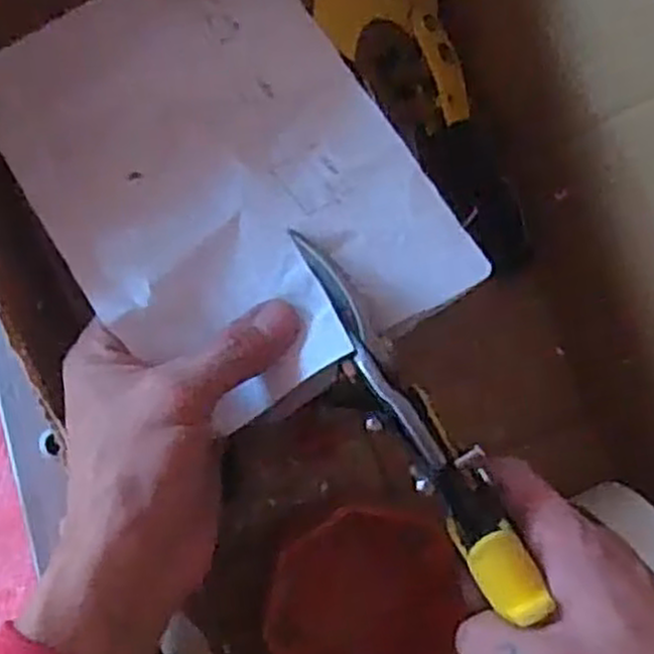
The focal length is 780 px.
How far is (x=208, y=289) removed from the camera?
309mm

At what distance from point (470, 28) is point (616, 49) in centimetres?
11.5

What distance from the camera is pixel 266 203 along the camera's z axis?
1.019 ft

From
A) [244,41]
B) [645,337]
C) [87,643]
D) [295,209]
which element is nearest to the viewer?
[87,643]

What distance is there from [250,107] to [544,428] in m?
0.257

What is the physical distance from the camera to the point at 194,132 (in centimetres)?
33.2

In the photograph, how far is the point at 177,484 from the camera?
0.895 ft

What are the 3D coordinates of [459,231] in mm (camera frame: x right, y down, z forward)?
(50, -36, 316)

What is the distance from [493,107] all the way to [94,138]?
0.217 metres

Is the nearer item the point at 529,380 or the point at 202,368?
the point at 202,368

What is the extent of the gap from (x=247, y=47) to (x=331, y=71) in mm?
37

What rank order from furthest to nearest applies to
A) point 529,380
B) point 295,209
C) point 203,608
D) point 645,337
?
point 529,380 → point 203,608 → point 645,337 → point 295,209

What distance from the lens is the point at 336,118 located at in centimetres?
33.4

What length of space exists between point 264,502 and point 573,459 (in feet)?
0.600

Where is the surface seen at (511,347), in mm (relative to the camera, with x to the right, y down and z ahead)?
(106, 13, 469)

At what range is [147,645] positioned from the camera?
271 millimetres

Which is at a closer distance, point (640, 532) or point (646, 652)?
point (646, 652)

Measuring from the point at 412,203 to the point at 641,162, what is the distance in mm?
101

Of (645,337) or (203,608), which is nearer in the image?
(645,337)

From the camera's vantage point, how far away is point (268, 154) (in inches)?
12.72

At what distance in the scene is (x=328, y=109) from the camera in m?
0.336

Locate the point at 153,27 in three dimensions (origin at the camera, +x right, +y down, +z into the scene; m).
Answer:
(-0.076, -0.128, 0.348)

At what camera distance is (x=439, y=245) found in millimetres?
311
